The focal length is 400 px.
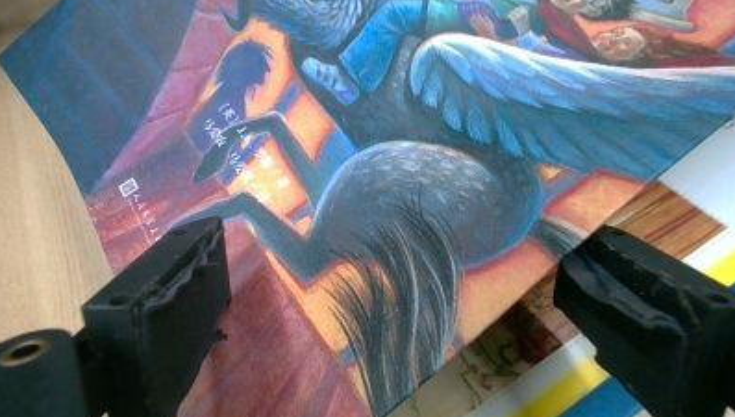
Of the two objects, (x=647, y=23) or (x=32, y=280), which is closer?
(x=647, y=23)

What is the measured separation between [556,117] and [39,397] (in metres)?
0.100

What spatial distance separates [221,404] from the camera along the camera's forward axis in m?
0.086

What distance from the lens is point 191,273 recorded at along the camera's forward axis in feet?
0.236

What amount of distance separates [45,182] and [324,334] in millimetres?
196

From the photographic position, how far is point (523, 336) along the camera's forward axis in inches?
4.73

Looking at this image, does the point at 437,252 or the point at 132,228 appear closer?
the point at 437,252

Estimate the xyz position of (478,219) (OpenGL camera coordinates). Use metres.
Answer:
(0.023, -0.002, -0.084)

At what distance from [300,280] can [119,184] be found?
95 millimetres

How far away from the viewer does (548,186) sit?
3.26 inches

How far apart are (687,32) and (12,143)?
290 mm

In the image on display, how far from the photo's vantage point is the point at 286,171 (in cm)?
10.7

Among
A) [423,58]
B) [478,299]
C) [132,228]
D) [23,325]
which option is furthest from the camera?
[23,325]

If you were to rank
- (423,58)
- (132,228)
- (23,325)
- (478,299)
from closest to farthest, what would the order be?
(478,299)
(423,58)
(132,228)
(23,325)

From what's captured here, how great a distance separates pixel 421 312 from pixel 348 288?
0.016 meters

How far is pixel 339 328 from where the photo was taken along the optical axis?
0.273 feet

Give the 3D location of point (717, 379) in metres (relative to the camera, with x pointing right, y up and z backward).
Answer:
(0.049, -0.024, -0.057)

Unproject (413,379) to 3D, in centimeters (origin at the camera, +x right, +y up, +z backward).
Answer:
(0.9, -3.2, -7.6)

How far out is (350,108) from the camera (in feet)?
0.350

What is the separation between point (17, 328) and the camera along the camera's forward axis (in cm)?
16.1

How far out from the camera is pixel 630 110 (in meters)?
0.084

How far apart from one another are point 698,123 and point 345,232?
7.4 cm
